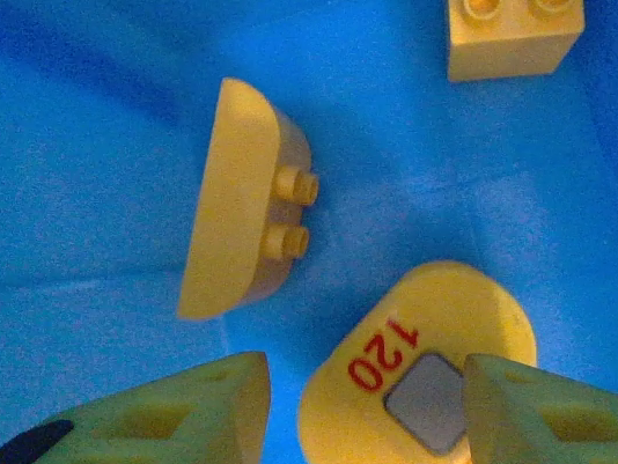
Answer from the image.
Q1. In a NumPy image array indexed as img[row, col] with row 0 at the top, is the row index of the curved yellow lego near (236, 207) smaller than that of the two-stud yellow lego near (513, 15)?
A1. No

Q2. If the two-stud yellow lego near (513, 15) were exchanged with the curved yellow lego near (236, 207), would the two-stud yellow lego near (513, 15) have to travel rightward in the camera's view?
A2. No

Q3. Once the picture is given a quarter turn to the right, is the two-stud yellow lego near (513, 15) positioned higher or lower than the curved yellow lego near (236, 207)?
A3. Lower

Q4. Taking image rows numbered from the bottom, is the row of the two-stud yellow lego near (513, 15) minus the row of the curved yellow lego near (236, 207) positive or negative?
A4. Positive

